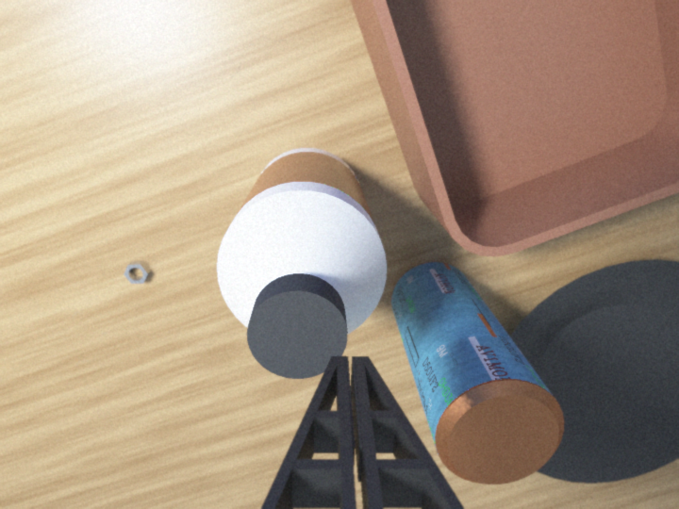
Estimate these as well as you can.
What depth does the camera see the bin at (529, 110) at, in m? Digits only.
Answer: 0.273
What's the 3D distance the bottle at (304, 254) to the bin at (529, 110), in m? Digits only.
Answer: 0.187
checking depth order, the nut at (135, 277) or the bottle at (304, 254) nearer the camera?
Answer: bottle
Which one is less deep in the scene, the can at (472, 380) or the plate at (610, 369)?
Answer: can
